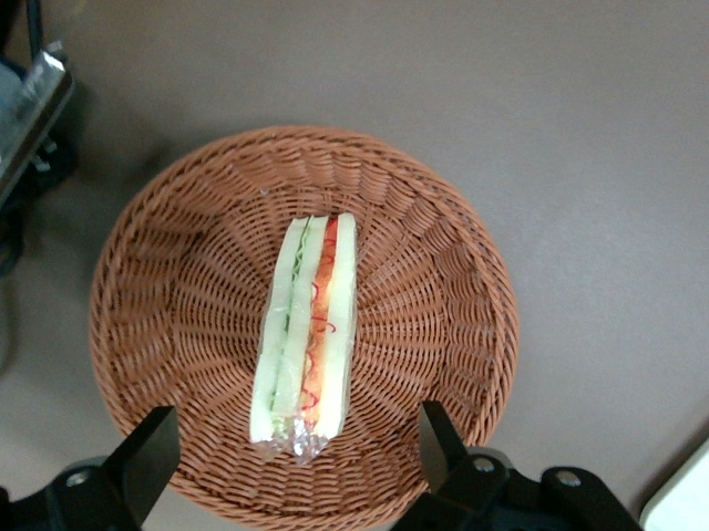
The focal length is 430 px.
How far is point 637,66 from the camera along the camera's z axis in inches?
12.04

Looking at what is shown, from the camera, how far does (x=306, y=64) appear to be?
0.310 metres

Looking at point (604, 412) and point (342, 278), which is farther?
point (604, 412)

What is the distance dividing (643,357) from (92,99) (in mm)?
473

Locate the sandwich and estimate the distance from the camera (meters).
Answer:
(307,333), 0.247 meters

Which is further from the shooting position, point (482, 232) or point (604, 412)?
point (604, 412)

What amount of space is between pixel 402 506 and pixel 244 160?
26.8 cm

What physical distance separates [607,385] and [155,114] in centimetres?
41.5

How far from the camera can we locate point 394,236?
31.5 cm

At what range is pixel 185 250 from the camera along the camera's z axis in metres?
0.320

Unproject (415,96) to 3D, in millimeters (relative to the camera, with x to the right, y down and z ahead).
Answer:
(43, -127, 313)

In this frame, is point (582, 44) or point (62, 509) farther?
point (582, 44)

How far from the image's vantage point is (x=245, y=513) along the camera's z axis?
31.7 cm

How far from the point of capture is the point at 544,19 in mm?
302

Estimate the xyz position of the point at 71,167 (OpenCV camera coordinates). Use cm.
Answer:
(-21.7, -7.9, 32.4)

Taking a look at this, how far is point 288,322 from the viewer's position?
0.252 m

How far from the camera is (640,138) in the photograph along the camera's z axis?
1.032 ft

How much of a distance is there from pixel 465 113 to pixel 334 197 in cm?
11.5
